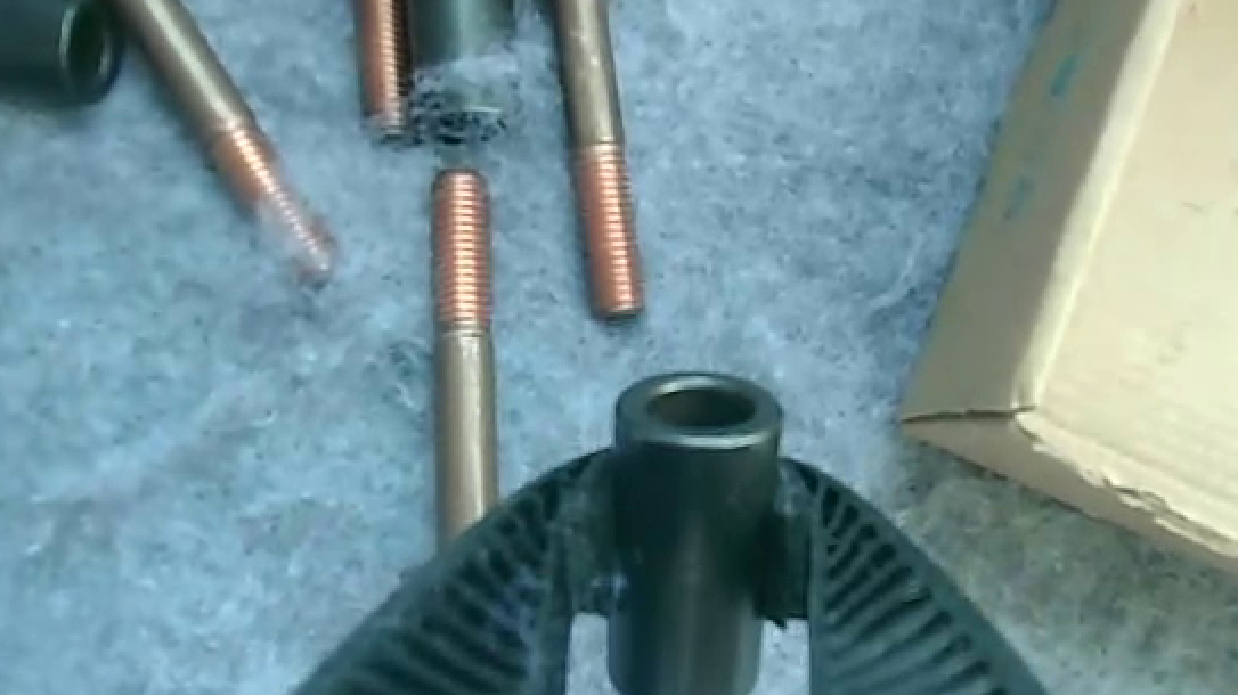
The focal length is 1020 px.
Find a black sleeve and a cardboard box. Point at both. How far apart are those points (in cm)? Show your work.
Black sleeve: pixel (701, 623), depth ≈ 11.9 cm
Cardboard box: pixel (1063, 201), depth ≈ 14.6 cm
Offset in the image plane ≈ 7.2 cm
Depth offset = 14.6 - 11.9 = 2.7 cm
Distance = √(offset in the image plane² + depth offset²) = √(7.2² + 2.7²) = 7.7 cm
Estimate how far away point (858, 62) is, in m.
0.196
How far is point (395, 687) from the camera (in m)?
0.086
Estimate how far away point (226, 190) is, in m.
0.174
